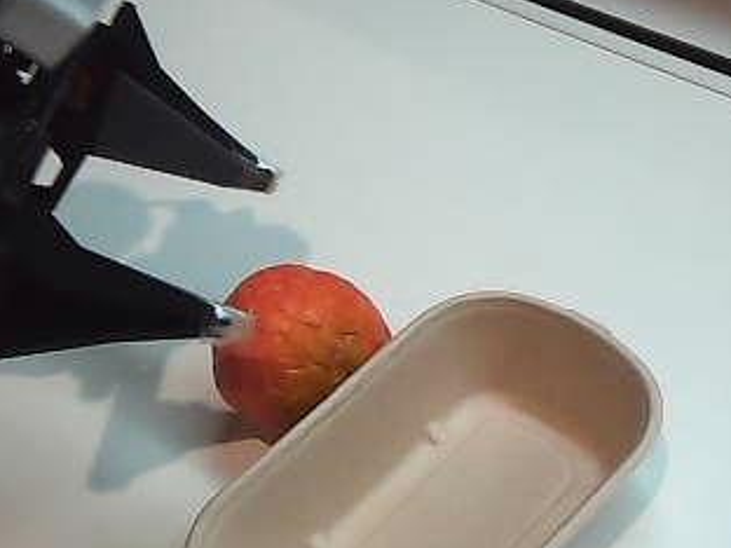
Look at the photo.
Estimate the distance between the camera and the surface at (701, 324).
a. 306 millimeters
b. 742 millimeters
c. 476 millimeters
c
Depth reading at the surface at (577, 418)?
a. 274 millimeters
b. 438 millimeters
b
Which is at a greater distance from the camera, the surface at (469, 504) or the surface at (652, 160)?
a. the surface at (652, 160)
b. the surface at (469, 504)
a
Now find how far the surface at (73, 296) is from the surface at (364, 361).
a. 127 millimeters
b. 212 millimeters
a
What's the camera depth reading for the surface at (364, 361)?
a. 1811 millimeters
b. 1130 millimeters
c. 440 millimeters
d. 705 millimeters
c
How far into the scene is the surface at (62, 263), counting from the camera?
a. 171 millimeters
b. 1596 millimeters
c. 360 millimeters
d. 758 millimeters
c
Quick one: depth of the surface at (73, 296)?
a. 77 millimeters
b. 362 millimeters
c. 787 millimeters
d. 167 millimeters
b
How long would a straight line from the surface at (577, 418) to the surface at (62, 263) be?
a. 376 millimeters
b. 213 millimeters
b
